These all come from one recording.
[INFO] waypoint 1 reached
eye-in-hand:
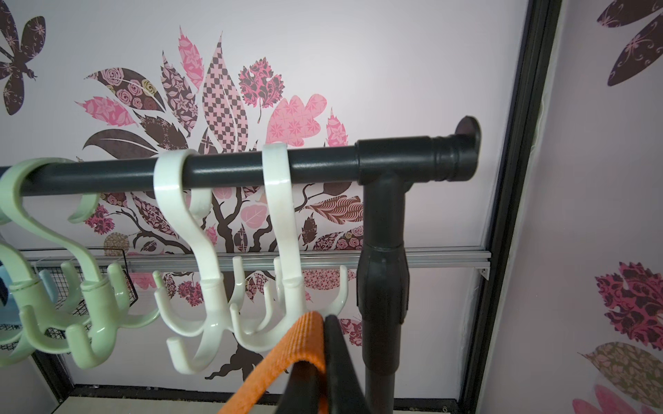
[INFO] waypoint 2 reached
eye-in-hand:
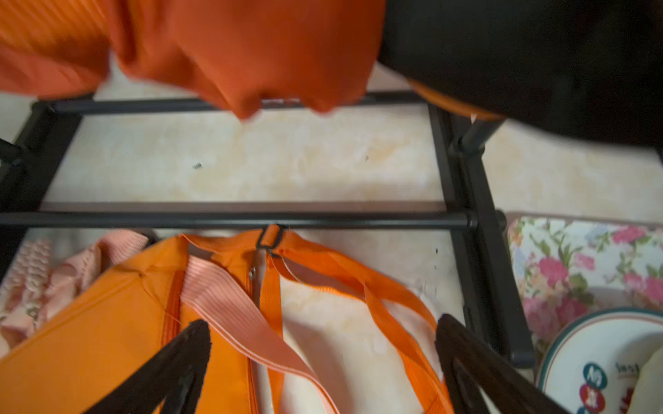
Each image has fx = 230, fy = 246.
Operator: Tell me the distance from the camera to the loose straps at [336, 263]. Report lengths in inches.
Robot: 9.2 inches
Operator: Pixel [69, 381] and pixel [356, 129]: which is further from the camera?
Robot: pixel [356, 129]
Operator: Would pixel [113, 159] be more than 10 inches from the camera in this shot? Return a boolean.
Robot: true
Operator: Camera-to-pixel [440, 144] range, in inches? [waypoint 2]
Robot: 11.3 inches
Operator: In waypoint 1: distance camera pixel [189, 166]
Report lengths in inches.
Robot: 5.4 inches
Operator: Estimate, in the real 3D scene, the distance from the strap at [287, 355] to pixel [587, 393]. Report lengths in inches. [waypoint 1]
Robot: 20.4 inches
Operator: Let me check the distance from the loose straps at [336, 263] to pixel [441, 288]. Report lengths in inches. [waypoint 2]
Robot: 4.4 inches
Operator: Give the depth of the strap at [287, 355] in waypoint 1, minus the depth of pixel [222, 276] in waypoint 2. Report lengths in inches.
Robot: -5.9 inches
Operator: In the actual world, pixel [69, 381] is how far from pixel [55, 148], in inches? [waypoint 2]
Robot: 11.8 inches
